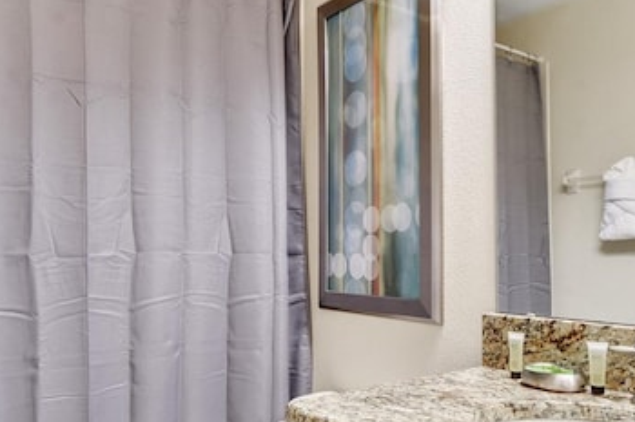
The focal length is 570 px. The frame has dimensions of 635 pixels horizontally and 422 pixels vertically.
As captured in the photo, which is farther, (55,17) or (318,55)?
(318,55)

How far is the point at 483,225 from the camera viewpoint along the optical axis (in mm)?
1314

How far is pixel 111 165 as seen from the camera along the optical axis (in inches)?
63.4

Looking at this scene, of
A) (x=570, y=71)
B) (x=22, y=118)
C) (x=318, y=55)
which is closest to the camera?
(x=570, y=71)

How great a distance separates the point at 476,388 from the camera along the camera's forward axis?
3.44 feet

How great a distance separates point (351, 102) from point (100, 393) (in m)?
1.07

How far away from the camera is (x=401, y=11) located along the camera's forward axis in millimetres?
1524

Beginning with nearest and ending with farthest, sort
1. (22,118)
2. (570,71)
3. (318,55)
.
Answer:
1. (570,71)
2. (22,118)
3. (318,55)

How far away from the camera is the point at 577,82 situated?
46.2 inches

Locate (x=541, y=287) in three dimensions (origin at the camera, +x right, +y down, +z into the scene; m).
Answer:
(0.49, 0.17, 1.20)

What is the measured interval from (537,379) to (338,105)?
103cm

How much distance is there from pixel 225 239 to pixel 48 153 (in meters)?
0.53

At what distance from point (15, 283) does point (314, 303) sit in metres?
0.85

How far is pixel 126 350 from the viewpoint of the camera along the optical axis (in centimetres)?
160

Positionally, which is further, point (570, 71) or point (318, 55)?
point (318, 55)

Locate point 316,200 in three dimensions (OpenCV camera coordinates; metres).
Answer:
(0.00, -0.03, 1.87)

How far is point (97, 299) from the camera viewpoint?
61.5 inches

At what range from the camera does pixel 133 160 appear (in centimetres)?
166

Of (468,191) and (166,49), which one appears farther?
(166,49)

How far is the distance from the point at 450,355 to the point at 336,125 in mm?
791

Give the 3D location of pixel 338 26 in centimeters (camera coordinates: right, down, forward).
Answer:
(7, -57, 178)

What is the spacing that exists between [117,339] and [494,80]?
46.9 inches

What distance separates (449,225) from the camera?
137 centimetres
